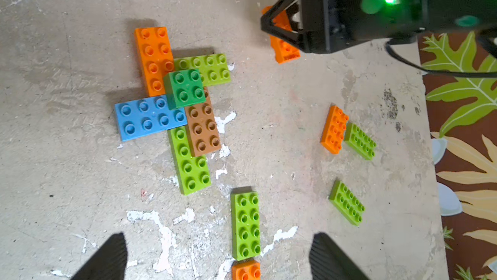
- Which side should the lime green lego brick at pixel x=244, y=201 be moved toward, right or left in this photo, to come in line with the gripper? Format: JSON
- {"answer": "left"}
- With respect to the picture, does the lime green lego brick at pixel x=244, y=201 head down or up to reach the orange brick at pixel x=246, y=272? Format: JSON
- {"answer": "down"}
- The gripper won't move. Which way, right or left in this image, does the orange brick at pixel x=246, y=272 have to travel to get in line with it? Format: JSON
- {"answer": "left"}
